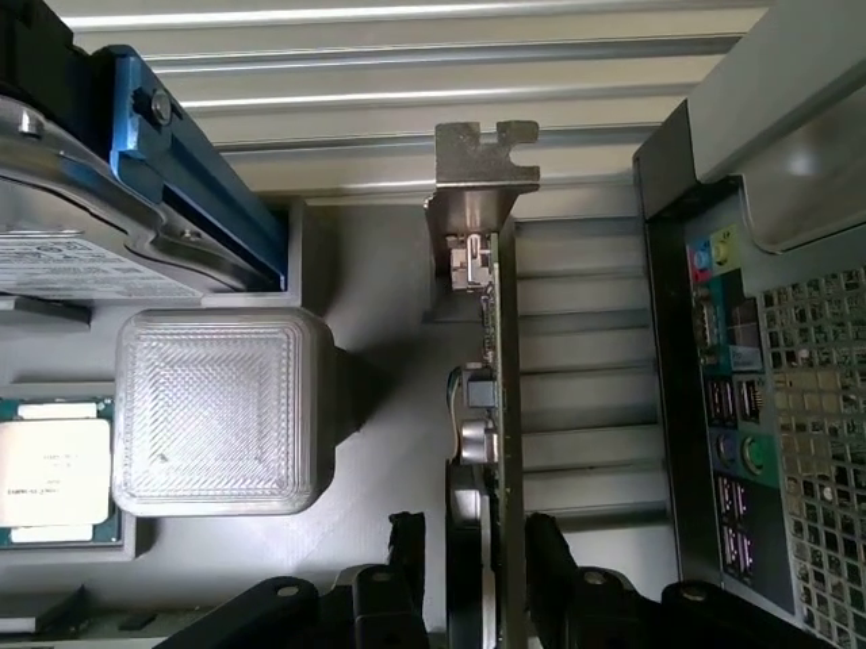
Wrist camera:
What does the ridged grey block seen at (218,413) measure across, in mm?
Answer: Around 29 millimeters
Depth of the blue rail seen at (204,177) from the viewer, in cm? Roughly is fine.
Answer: Around 12 centimeters
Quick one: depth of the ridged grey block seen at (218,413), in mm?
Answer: Around 70 millimeters
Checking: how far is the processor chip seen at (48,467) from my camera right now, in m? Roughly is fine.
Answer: Around 0.19 meters
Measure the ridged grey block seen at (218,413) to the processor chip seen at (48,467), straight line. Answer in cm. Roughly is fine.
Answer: Around 17 centimeters
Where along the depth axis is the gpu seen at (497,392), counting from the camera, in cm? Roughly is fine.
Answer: Around 14 centimeters
